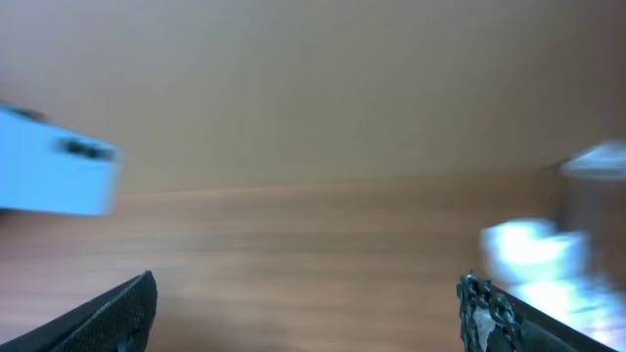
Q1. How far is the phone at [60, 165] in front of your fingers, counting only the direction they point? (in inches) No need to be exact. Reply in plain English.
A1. Roughly 6 inches.

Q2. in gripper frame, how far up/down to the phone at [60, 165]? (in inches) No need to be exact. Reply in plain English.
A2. Shift 1 inch down.

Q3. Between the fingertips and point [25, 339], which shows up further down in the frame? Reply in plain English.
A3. Point [25, 339] is further down in the frame.

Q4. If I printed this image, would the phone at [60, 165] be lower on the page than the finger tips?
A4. No.

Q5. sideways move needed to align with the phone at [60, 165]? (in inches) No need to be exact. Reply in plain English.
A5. It comes to 8 inches left.

